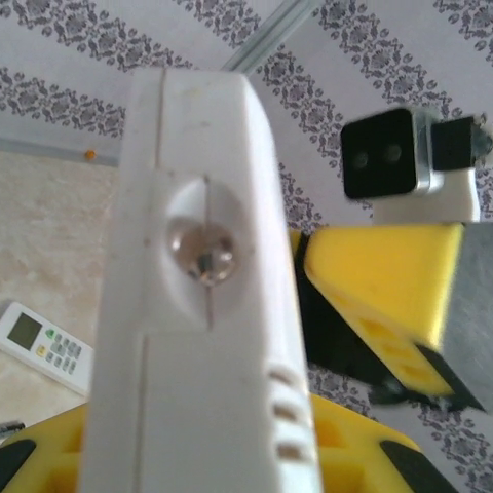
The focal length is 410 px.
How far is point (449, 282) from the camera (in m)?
0.104
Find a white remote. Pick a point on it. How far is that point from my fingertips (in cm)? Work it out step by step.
Where the fingertips would meet: at (205, 397), depth ≈ 9.4 cm
White remote: at (25, 334), depth ≈ 42.7 cm
Forward = object depth - fingertip depth = 42.7 - 9.4 = 33.3 cm
Right of the fingertips ≈ -18.8 cm
Down from the fingertips ≈ 5.5 cm
Distance = sqrt(forward^2 + right^2 + down^2) = sqrt(33.3^2 + (-18.8)^2 + 5.5^2) = 38.6 cm
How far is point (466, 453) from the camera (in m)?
0.631
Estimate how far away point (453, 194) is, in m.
0.183
